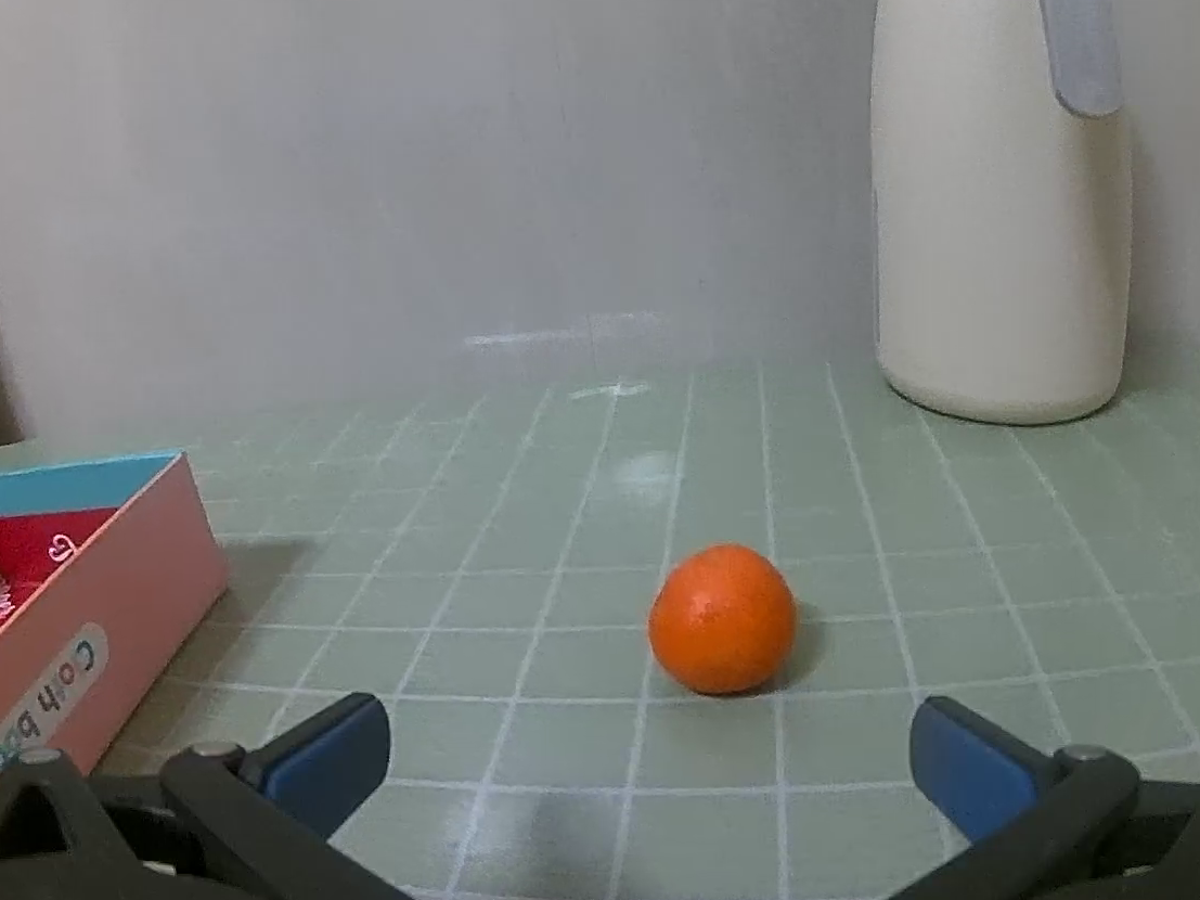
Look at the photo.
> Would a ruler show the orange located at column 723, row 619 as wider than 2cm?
yes
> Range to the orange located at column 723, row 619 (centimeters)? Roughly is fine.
It's roughly 20cm from the lens.
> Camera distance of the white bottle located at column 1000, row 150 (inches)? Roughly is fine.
I'd say 11in.
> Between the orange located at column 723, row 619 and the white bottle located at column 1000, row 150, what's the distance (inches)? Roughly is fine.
9in
